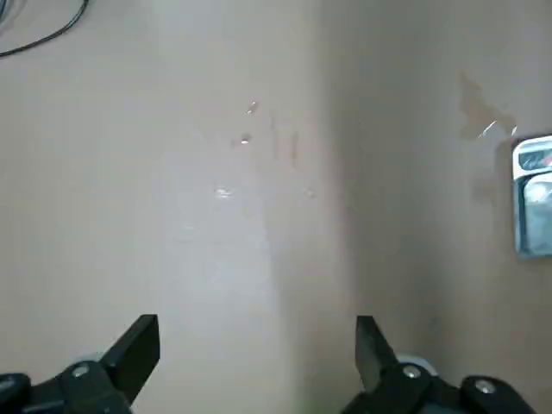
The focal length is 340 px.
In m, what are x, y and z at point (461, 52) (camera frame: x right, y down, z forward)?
(0.297, -0.259, 0.537)

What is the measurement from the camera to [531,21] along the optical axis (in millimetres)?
526

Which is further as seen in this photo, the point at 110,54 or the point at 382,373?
the point at 110,54

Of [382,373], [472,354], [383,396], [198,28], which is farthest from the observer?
[472,354]

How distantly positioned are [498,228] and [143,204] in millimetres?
637

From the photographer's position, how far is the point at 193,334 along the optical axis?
2.117 ft

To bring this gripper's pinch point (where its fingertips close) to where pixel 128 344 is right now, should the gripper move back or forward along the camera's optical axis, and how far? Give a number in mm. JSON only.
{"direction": "back", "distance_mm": 41}

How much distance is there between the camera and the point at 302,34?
536 mm

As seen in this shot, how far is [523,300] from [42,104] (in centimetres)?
93.0

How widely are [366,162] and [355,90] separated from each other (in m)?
0.121

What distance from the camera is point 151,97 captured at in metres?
0.561

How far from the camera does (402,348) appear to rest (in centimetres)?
64.2

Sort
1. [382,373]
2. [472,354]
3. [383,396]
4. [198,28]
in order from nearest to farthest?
[383,396] → [382,373] → [198,28] → [472,354]

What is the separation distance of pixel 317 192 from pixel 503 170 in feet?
1.056

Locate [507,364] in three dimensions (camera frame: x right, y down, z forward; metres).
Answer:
(0.446, 0.296, 0.643)

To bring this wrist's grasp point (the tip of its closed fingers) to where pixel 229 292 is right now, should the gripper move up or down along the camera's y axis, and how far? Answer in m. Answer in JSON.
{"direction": "down", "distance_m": 0.101}

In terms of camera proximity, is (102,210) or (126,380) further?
(102,210)

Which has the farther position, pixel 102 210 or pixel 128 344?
pixel 102 210

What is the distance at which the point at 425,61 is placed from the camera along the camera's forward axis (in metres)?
0.541

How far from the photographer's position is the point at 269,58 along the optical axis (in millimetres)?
545

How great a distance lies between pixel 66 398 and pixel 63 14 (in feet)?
2.134

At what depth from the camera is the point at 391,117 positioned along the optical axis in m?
0.559

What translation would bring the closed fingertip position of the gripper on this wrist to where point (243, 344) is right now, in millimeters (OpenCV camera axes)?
(-57, 207, 491)

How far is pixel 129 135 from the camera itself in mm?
574

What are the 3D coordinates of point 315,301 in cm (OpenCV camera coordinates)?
(7.1, 16.8, 62.6)

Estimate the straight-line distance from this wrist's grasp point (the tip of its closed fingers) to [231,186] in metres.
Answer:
0.447

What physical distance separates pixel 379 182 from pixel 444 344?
344mm
